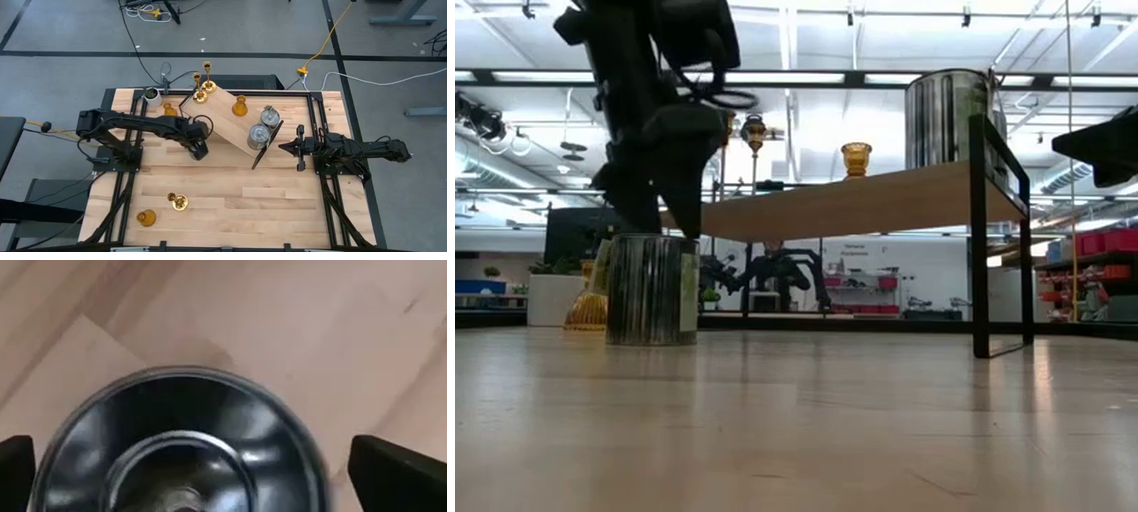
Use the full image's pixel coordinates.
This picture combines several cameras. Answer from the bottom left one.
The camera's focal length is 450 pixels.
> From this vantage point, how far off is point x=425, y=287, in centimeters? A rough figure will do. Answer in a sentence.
The z-distance from the camera to point x=425, y=287 is 22 cm.
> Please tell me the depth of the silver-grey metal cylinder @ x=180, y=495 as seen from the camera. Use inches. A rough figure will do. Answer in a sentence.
Relative to the camera, the silver-grey metal cylinder @ x=180, y=495 sits at a depth of 4 in.
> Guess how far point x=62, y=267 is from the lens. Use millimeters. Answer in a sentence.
Looking through the camera, point x=62, y=267 is about 188 mm away.
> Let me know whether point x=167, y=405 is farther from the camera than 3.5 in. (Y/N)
Y
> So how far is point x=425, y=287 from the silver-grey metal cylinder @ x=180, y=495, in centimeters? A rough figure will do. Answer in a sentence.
As the crow flies, point x=425, y=287 to the silver-grey metal cylinder @ x=180, y=495 is 17 cm.
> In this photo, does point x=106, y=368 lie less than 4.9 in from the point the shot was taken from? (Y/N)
N
